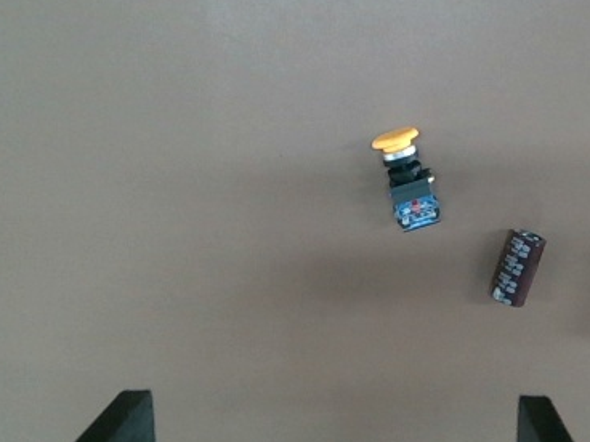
camera-to-pixel (440, 156) distance (cm)	51
estimated depth of pixel (363, 273) (cm)	55
depth reading for pixel (20, 40) (cm)	53
pixel (137, 197) camera depth (cm)	56
pixel (165, 5) depth (cm)	51
camera-to-pixel (334, 266) distance (cm)	55
